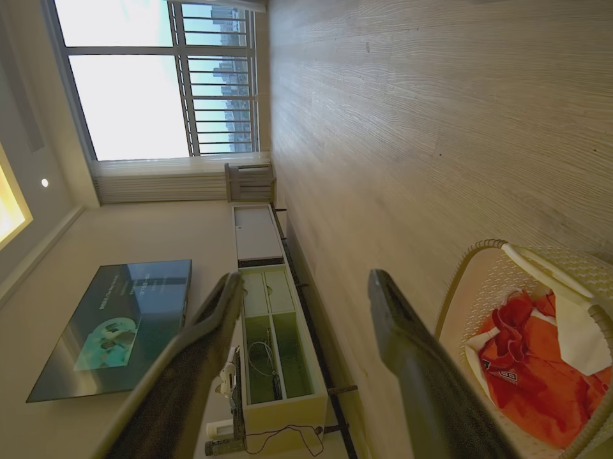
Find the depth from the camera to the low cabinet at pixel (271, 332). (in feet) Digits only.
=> 5.5
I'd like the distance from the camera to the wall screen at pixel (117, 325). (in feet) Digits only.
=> 7.0
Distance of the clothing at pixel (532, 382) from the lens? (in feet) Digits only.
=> 1.5
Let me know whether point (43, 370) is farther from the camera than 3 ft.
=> Yes.
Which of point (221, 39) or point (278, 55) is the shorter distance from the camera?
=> point (278, 55)
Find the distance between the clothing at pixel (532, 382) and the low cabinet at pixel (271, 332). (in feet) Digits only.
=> 4.5
